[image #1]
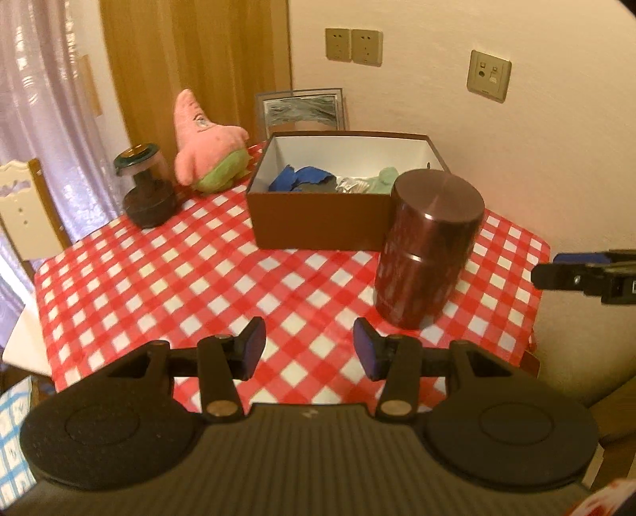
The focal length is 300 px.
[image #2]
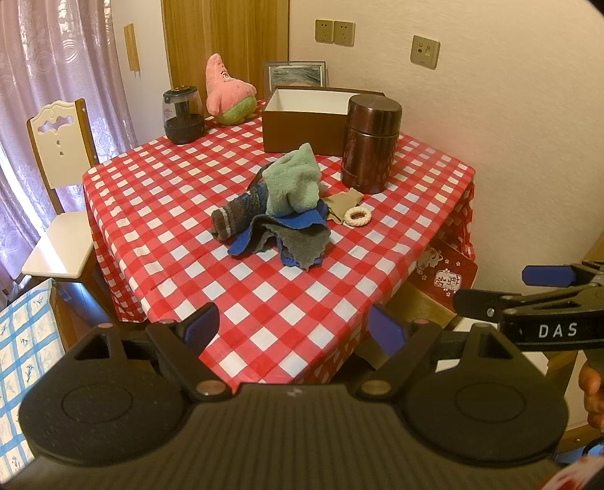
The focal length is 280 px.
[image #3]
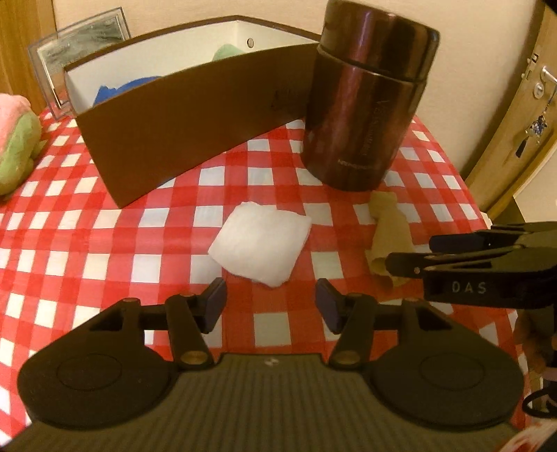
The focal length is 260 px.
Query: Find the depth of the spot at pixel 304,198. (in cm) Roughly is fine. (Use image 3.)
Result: 27
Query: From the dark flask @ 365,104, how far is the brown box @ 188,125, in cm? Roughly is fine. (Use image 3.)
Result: 17
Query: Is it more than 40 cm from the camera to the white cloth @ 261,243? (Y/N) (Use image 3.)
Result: N
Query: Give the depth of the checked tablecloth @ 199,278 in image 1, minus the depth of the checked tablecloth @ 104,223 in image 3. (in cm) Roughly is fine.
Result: 25
